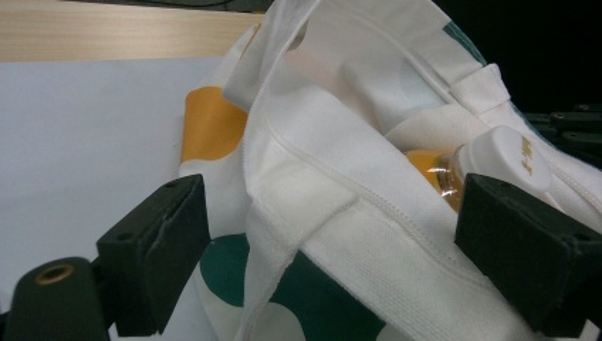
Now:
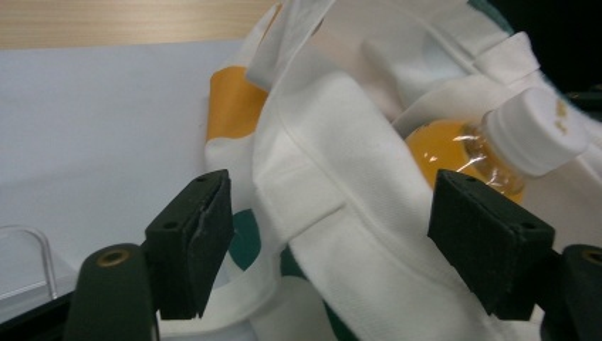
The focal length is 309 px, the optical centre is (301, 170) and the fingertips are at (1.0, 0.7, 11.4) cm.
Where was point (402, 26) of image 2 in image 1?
[380, 49]
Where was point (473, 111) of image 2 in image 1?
[447, 143]
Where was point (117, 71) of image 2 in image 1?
[87, 88]
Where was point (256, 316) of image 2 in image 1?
out of view
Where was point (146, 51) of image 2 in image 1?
[120, 68]
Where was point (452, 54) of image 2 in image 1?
[428, 81]
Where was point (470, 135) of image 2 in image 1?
[443, 168]
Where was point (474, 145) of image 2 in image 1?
[446, 178]
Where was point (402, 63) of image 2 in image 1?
[380, 87]
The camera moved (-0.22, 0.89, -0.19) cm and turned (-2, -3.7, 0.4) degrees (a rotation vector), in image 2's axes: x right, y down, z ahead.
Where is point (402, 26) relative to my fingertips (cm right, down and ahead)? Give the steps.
In image 1: (380, 49)
Lens distortion: small
Without the rotation = (380, 49) rotated by (2, 3.7, -0.4) degrees = (402, 33)
Disparity in y = 33 - 26 = 7 px, too small to triangulate
Estimated depth ≈ 18.0 cm
Right of the camera = (x - centre x) * depth / focal length = (402 - 301) * 18.0 / 309 = 5.9 cm
Down from the camera = (y - centre y) * depth / focal length = (26 - 170) * 18.0 / 309 = -8.4 cm
From the fingertips = (right, down, depth) - fingertips = (5.9, -8.4, 18.0) - (1.0, 0.7, 11.4) = (4.9, -9.1, 6.6) cm
Between the fingers? no
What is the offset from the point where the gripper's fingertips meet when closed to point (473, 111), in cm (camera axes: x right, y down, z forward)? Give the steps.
In image 1: (447, 143)
Lens distortion: small
Without the rotation = (447, 143) rotated by (2, 3.7, -0.4) degrees = (473, 130)
Disparity in y = 130 - 111 = 19 px
Pixels from centre = 130 - 170 = -40 px
Depth = (focal length * move down - pixels from centre * move ahead) / disparity = (309 * 0.89 - (-40) * (-0.19)) / 19 = (275.01 - 7.6) / 19 = 267.41 / 19 = 14.1 cm
Right of the camera = (x - centre x) * depth / focal length = (473 - 301) * 14.1 / 309 = 7.8 cm
Down from the camera = (y - centre y) * depth / focal length = (111 - 170) * 14.1 / 309 = -2.7 cm
From the fingertips = (right, down, depth) - fingertips = (7.8, -2.7, 14.1) - (1.0, 0.7, 11.4) = (6.8, -3.4, 2.7) cm
Between the fingers? no
